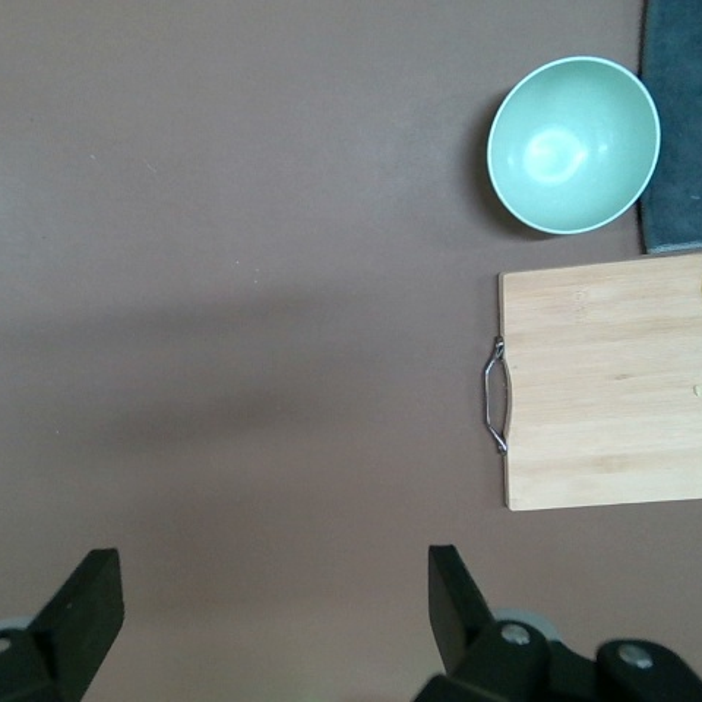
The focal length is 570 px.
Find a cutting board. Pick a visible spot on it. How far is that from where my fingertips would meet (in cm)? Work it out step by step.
Where the fingertips would meet: at (276, 559), depth ≈ 16.4 cm
Cutting board: at (639, 394), depth ≈ 52.5 cm
Ahead = object depth − fingertip depth = 52.5 − 16.4 = 36.1 cm
Right of the fingertips ≈ 31.6 cm
Down from the fingertips ≈ -2.1 cm
Total distance = √(ahead² + right² + down²) = √(36.1² + 31.6² + (-2.1)²) = 48.0 cm
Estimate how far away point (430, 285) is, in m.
0.527
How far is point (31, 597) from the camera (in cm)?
62.8
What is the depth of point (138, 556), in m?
0.608
